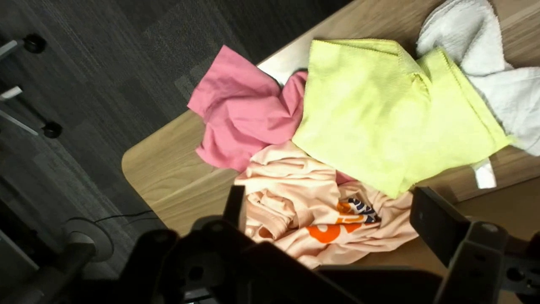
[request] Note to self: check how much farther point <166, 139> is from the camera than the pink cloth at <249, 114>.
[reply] About 10.6 centimetres.
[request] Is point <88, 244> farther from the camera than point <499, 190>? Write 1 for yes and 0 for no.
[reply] 1
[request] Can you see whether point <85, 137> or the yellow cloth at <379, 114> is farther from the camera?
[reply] Point <85, 137>.
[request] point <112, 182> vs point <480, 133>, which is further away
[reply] Point <112, 182>.
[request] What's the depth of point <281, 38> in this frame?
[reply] About 111.6 centimetres.
